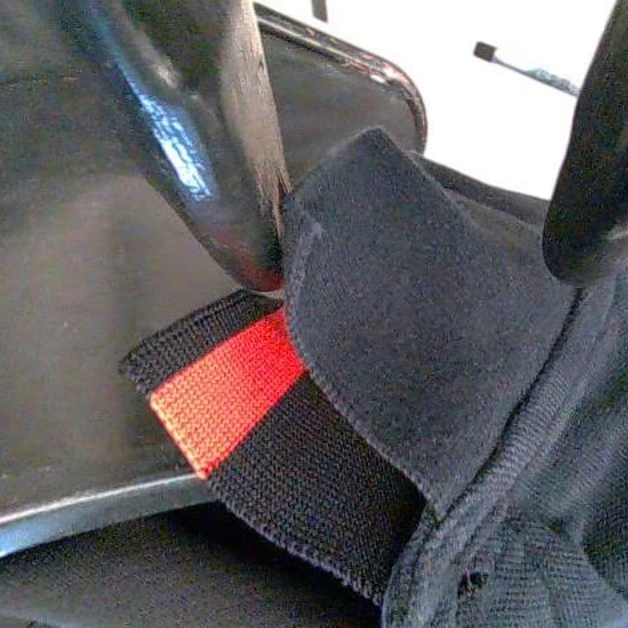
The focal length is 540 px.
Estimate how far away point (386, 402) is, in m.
0.09
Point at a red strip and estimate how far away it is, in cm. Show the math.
Position in the image: (211, 404)
Endpoints: (212, 351), (259, 420)
Apparent size = √((259 − 212)² + (420 − 351)²) = 83 px
True size ≈ 1.4 cm
Depth = focal length × true size / apparent size = 540 × 1.4 / 83 = 9.1 cm
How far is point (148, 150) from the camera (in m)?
0.06
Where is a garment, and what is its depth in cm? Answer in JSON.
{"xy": [495, 444], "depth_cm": 8.8}
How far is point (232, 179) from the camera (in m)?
0.07
